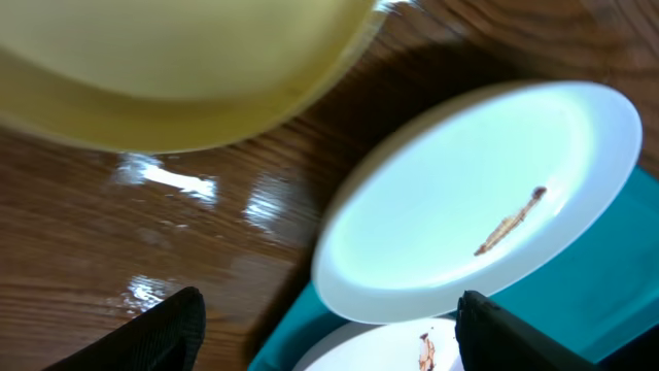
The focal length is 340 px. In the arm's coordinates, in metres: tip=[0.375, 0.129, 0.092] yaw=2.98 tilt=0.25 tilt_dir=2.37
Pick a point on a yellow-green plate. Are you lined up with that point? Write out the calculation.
Yellow-green plate: pixel (176, 71)
Going straight down, the gripper lands at: (292, 145)
Error right in the picture: about -0.049 m
Error up in the picture: about 0.041 m
Picture right, in the arm's axes = (cos(yaw), sin(yaw)) = (cos(2.98), sin(2.98)) = (-0.987, 0.161)
Picture up, in the arm's axes = (-sin(yaw), cos(yaw)) = (-0.161, -0.987)
Move = error right * picture right + error up * picture up = -0.049 * (-0.987, 0.161) + 0.041 * (-0.161, -0.987) = (0.042, -0.048) m
Goal = tip + move = (0.375, 0.129) + (0.042, -0.048) = (0.417, 0.081) m
Distance to move = sqrt(0.042^2 + (-0.048)^2) = 0.064 m
Lined up (within 0.02 m)? 0.064 >= 0.02, so no
